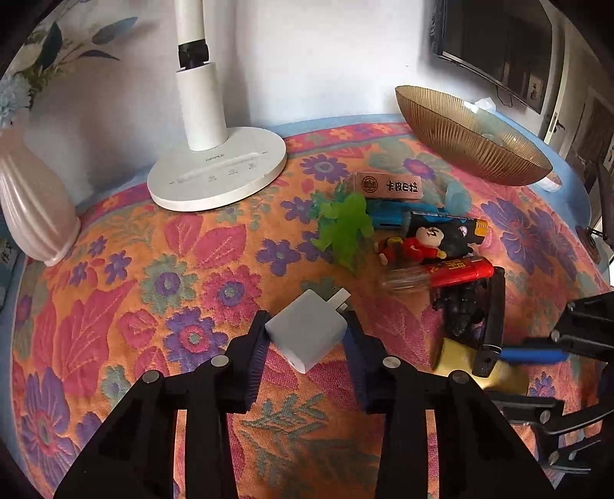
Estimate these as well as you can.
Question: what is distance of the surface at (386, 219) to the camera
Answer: ~17.0 centimetres

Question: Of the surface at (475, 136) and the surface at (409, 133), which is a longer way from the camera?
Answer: The surface at (409, 133)

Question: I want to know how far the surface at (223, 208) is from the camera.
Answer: ~19.2 centimetres

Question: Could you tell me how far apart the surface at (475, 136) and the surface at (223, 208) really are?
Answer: ~25.6 centimetres

